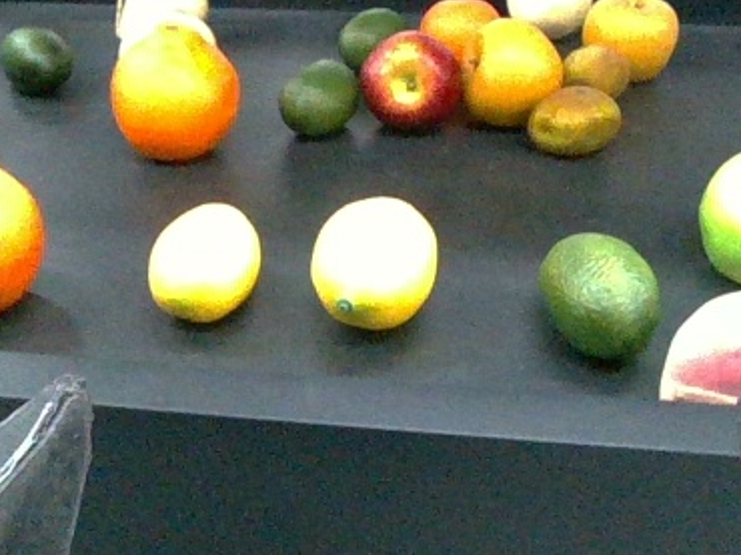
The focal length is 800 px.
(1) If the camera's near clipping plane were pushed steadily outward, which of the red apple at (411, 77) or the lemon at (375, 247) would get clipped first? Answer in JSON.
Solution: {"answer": "the lemon"}
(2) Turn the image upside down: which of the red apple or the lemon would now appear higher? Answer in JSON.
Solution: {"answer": "the lemon"}
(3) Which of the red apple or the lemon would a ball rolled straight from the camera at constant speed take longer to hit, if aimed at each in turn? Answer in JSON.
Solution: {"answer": "the red apple"}
